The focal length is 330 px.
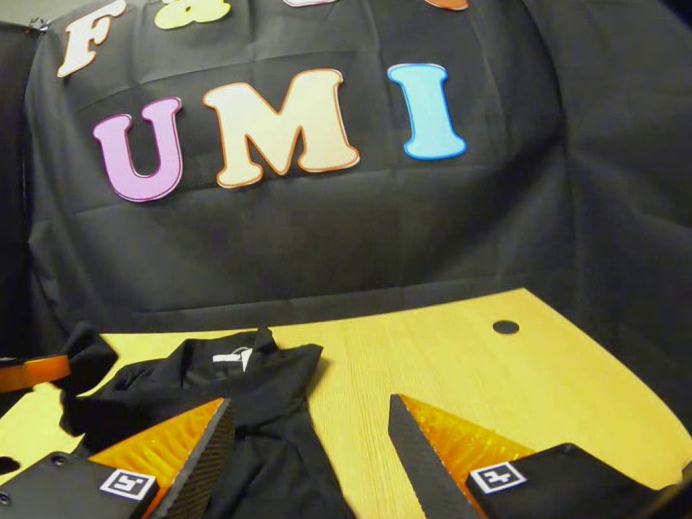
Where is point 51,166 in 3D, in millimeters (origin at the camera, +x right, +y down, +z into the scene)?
(-899, -364, 682)

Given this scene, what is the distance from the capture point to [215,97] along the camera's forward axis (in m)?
0.707

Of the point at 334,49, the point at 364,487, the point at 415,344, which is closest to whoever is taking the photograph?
the point at 364,487

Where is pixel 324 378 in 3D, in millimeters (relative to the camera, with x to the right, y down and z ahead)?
(-28, 200, 462)

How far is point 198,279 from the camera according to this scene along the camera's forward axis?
816 millimetres

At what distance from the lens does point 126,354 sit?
1.767 ft

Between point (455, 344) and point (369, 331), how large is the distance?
0.535ft

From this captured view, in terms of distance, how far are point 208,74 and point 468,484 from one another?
0.966 meters

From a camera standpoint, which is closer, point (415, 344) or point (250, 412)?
point (250, 412)

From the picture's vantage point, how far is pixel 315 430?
13.72 inches

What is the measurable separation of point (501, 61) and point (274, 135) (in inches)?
28.39

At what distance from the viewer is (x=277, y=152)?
759 millimetres

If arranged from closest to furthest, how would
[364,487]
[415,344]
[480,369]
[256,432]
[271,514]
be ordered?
1. [271,514]
2. [364,487]
3. [256,432]
4. [480,369]
5. [415,344]

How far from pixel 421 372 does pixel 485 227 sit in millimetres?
569

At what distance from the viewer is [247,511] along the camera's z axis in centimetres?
21.2

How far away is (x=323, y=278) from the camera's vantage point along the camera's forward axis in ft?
2.795

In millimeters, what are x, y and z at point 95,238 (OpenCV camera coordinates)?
(-716, -86, 752)

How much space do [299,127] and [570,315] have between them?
1064 millimetres

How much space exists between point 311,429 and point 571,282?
3.207 ft

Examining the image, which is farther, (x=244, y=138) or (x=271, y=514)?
(x=244, y=138)

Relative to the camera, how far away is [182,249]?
793mm

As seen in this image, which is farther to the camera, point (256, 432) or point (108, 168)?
point (108, 168)

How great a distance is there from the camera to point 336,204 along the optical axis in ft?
2.643
